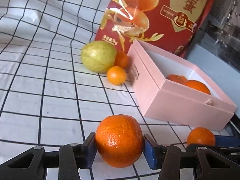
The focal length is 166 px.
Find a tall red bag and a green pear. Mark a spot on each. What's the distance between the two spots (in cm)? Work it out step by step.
Tall red bag: pixel (162, 3), depth: about 33.6 cm
Green pear: pixel (97, 55), depth: about 27.1 cm
Offset across the image: about 20.6 cm
Depth offset = 33.6 - 27.1 = 6.5 cm
Distance = sqrt(offset across the image^2 + depth offset^2) = sqrt(20.6^2 + 6.5^2) = 21.6 cm
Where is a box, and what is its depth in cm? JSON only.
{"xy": [182, 104], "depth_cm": 23.8}
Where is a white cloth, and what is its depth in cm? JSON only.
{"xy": [19, 84], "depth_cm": 19.4}
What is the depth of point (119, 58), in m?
0.33
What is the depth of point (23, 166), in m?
0.07
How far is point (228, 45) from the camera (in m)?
0.39
